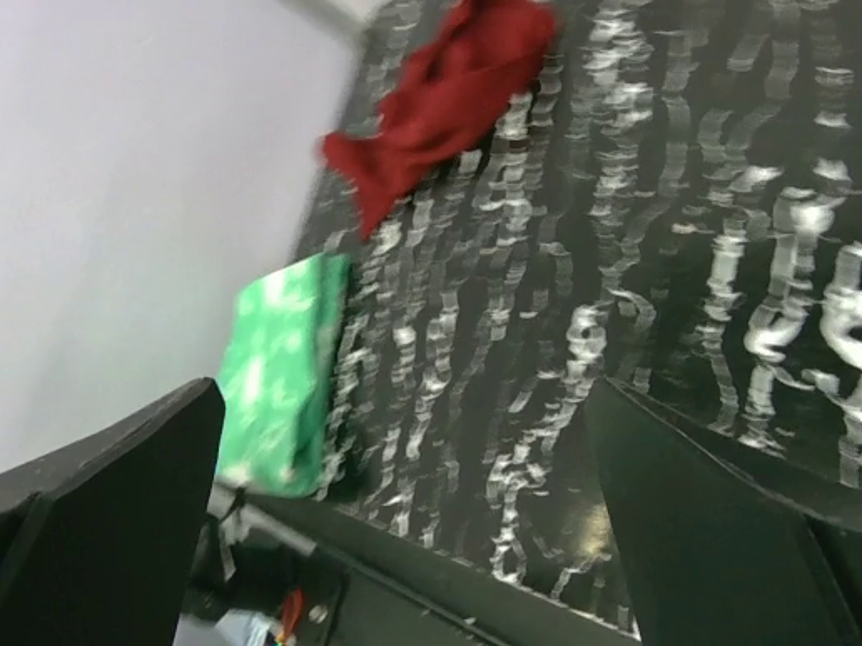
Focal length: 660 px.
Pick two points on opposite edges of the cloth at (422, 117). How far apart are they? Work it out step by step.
Actual size ≈ 27.4 cm
Opposite edges: (356, 188), (532, 1)
Size in the image = √((532 - 356)² + (188 - 1)²) = 257 px
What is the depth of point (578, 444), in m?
0.44
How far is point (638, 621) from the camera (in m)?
0.12
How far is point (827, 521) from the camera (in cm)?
6.9
